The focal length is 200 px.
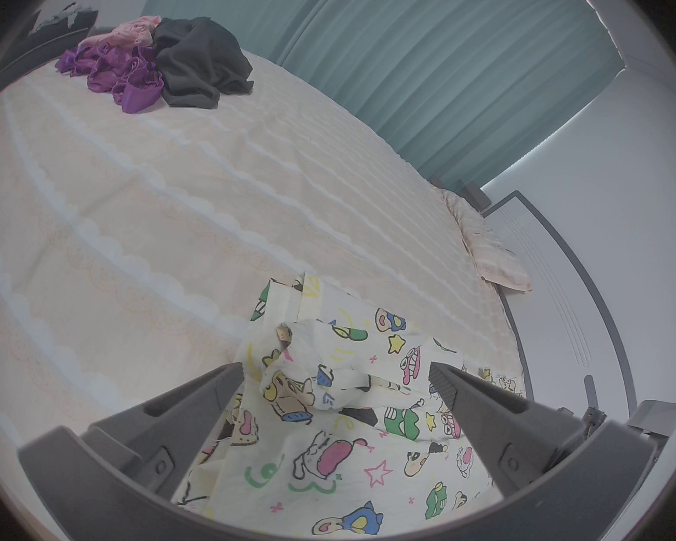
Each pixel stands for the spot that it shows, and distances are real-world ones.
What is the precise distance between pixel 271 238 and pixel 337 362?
4.97 inches

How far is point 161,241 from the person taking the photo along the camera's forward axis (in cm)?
11.7

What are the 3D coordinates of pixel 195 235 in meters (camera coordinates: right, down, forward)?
(-0.115, -0.029, 0.137)

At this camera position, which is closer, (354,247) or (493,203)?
(354,247)

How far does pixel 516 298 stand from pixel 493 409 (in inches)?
43.71

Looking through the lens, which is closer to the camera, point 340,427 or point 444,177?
point 340,427

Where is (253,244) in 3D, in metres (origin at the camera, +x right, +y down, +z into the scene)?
(-0.075, -0.023, 0.168)

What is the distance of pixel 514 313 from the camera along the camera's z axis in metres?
0.749

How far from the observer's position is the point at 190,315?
111 millimetres

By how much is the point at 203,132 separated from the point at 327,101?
0.828 meters

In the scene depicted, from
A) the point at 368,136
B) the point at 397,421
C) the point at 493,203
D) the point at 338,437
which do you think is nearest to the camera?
the point at 338,437

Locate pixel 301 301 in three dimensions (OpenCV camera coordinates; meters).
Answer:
(-0.031, 0.026, 0.168)

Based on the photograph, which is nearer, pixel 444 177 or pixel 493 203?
pixel 493 203

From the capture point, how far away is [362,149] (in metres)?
0.570

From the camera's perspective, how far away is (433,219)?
2.088ft

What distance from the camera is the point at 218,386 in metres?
0.069

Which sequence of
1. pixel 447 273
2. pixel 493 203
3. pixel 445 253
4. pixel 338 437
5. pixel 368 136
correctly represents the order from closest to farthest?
1. pixel 338 437
2. pixel 447 273
3. pixel 445 253
4. pixel 368 136
5. pixel 493 203

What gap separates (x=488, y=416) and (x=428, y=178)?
1728mm

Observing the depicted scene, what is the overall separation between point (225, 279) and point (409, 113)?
4.925 ft

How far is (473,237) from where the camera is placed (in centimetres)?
77.4

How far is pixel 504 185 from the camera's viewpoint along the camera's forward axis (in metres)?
1.131

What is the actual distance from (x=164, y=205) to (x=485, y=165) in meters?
1.885

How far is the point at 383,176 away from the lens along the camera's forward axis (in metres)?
0.531
